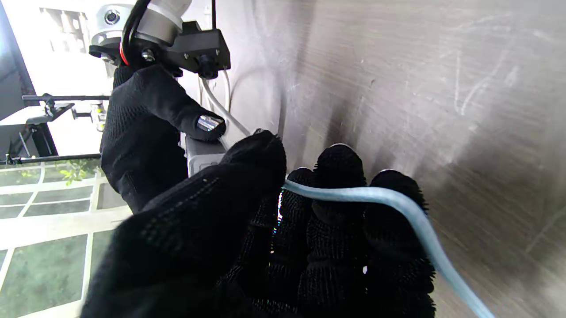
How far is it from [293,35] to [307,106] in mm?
62

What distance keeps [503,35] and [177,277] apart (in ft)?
0.43

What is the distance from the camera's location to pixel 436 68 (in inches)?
4.16

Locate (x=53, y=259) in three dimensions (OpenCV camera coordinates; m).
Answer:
(-0.603, 0.244, 0.644)

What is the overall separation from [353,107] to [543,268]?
0.361 ft

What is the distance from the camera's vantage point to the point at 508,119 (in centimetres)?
8.6

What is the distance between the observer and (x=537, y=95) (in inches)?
3.10

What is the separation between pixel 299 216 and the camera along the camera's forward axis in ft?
0.35

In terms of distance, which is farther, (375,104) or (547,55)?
(375,104)

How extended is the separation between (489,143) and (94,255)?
0.86 meters

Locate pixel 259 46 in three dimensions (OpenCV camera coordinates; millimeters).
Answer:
(-18, -130, 256)

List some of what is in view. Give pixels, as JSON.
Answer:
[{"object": "blue cable", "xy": [376, 196]}]

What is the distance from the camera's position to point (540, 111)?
0.258 feet

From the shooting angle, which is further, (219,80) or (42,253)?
(42,253)

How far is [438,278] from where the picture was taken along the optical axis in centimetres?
11.4

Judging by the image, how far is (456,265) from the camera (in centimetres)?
10.7

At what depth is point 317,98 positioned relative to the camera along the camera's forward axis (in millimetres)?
181

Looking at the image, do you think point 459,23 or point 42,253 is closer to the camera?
point 459,23
